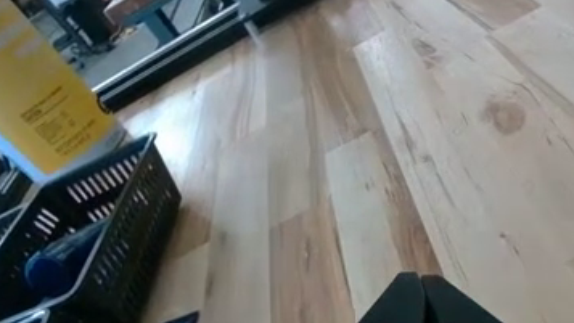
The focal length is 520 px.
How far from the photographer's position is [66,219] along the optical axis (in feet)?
1.398

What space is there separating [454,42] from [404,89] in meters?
0.055

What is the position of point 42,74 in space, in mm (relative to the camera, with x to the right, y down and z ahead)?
(-233, -82, 559)

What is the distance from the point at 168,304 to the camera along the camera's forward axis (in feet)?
1.044

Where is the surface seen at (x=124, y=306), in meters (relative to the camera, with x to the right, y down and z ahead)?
(-0.091, 0.083, 0.308)

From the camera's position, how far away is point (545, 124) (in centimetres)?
25.4

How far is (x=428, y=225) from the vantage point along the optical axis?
0.247m

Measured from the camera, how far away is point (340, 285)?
9.84 inches

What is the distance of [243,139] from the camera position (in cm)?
44.4

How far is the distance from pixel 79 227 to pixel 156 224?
0.095 metres

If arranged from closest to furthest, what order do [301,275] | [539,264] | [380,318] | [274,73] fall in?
[380,318]
[539,264]
[301,275]
[274,73]

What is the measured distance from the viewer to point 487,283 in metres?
0.201

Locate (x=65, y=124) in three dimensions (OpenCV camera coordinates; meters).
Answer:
(-0.220, -0.035, 0.573)

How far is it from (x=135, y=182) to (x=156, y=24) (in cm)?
151.1

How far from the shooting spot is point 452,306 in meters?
0.082

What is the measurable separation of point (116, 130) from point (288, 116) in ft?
0.870

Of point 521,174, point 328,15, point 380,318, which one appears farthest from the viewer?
point 328,15

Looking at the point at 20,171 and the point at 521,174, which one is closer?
the point at 521,174

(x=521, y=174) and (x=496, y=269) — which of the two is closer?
(x=496, y=269)

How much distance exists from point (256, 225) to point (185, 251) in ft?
0.184

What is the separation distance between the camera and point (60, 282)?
327 mm

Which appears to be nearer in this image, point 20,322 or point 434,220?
point 434,220

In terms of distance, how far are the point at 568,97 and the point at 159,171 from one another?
27.4 cm
